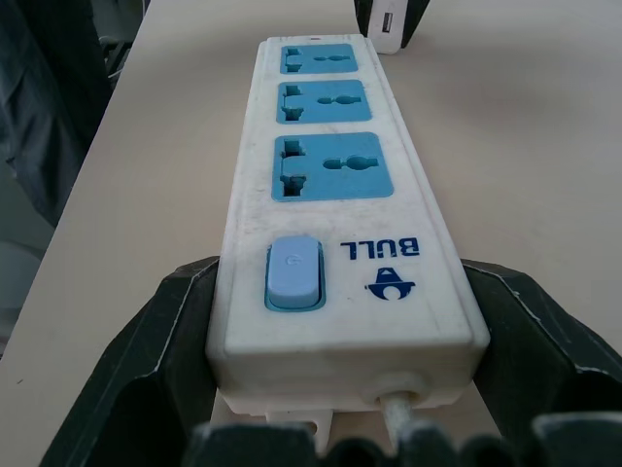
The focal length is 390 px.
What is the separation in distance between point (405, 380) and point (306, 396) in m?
0.021

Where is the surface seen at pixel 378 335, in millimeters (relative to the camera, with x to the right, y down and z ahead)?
(13, 19, 71)

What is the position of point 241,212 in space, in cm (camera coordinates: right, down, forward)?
(-1.6, -0.5, 9.7)

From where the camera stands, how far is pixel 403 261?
8.3cm

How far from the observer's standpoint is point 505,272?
76 mm

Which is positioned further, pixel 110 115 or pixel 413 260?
pixel 110 115

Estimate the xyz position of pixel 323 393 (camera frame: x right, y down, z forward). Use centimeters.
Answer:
(0.4, 3.3, 8.0)

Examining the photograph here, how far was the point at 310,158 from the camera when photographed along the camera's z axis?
114mm

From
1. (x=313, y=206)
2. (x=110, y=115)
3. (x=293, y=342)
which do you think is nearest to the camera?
(x=293, y=342)

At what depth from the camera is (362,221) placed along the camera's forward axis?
0.093m

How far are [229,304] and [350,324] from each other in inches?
0.95

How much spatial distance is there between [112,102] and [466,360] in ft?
0.727

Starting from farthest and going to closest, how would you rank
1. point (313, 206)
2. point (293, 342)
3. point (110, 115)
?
point (110, 115) → point (313, 206) → point (293, 342)

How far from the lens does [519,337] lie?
65 millimetres

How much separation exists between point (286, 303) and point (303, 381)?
16 millimetres

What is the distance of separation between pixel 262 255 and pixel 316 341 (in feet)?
0.080

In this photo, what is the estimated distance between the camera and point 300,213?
0.314ft

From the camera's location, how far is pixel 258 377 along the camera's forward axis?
7.5 centimetres

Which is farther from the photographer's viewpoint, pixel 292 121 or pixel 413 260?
pixel 292 121

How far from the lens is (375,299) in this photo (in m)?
0.077

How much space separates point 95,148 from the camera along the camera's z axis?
7.27 inches

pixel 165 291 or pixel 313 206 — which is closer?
pixel 165 291

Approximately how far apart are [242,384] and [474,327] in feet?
0.152
